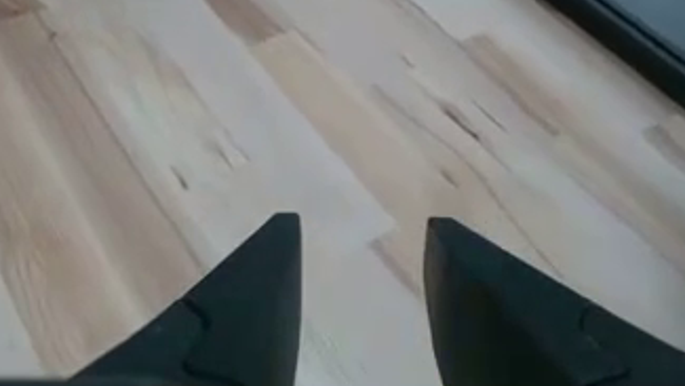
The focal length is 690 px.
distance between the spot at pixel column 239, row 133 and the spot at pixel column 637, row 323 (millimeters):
221
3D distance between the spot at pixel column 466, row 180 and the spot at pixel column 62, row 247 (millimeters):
211
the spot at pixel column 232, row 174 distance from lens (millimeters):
355
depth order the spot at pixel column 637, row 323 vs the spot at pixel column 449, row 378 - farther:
spot at pixel column 637, row 323
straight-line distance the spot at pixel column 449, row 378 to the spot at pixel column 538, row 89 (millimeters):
374
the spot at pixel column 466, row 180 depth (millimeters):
384
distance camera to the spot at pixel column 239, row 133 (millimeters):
373
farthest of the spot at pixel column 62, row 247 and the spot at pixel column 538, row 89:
spot at pixel column 538, row 89
